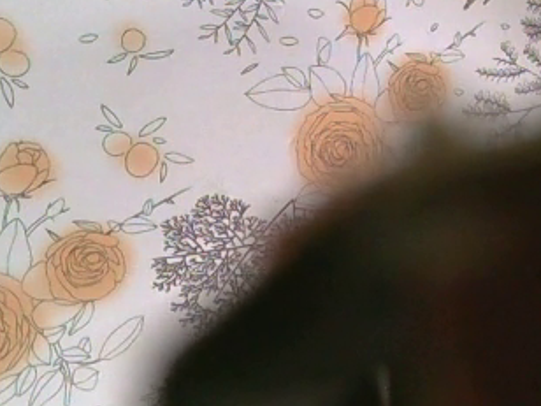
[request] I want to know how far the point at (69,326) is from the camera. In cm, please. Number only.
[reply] 26.2
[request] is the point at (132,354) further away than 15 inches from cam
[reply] no
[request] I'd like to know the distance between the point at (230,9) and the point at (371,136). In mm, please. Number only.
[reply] 75
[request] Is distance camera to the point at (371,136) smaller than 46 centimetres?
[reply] yes
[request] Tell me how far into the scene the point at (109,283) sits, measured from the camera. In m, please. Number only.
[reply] 0.264
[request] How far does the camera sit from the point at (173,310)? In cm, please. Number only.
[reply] 27.1
